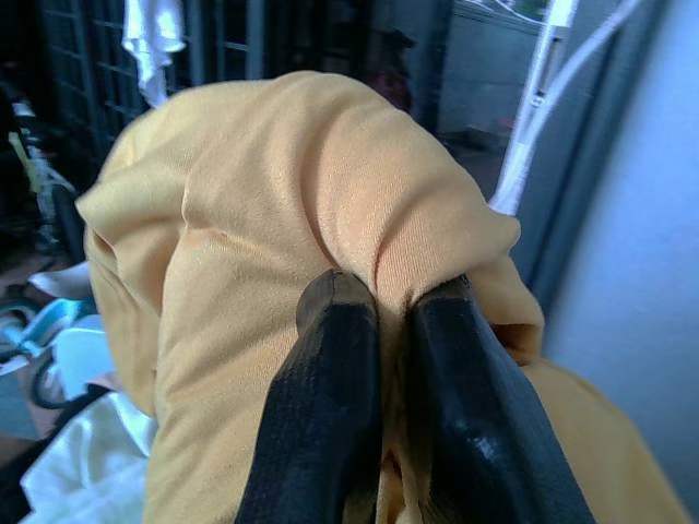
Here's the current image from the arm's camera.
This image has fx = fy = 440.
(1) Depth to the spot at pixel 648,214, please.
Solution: 536mm.
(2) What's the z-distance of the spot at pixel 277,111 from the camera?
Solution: 116mm.
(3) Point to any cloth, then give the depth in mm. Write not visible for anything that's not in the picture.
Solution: 329,206, 101mm
